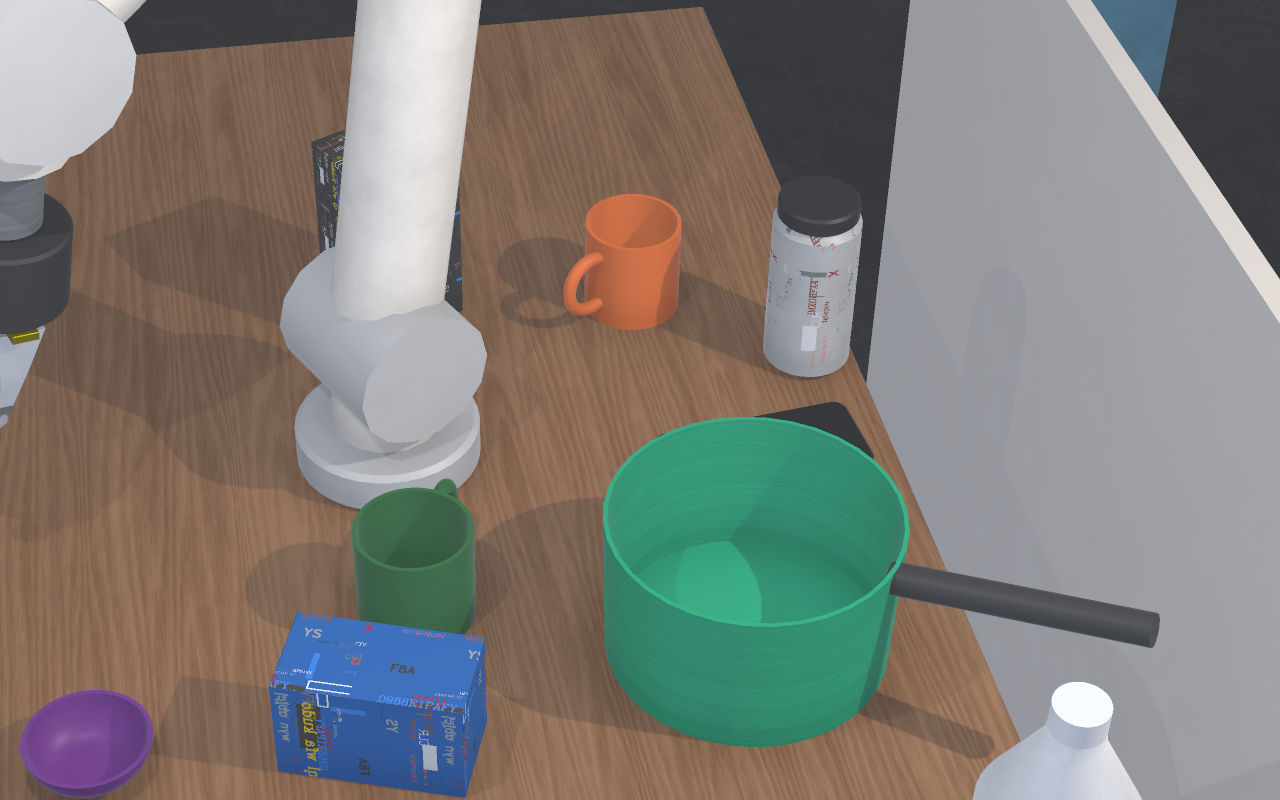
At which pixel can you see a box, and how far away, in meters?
(379,704), 1.448 meters

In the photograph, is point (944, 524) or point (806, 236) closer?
point (806, 236)

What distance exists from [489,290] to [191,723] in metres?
0.50

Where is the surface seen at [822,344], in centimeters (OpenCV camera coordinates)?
(13.9, -4.2, 179.4)

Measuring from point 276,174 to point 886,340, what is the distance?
0.78 metres

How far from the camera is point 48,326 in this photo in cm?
184.6

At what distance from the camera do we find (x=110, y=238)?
1.94m

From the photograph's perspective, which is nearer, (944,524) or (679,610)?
(679,610)

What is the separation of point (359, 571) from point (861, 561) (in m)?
0.35

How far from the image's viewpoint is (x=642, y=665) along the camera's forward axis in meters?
1.53

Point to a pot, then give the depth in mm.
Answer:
(779, 560), 1660 mm

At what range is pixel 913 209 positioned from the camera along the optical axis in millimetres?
2368

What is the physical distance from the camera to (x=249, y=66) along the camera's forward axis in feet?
7.03

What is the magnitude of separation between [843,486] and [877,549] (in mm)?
49

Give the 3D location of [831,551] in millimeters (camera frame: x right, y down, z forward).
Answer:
(135, 106, 1650)

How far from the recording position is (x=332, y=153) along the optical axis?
68.81 inches

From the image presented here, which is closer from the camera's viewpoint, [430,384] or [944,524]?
[430,384]

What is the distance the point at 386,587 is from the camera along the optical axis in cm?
155.2

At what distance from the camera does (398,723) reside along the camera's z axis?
1456mm
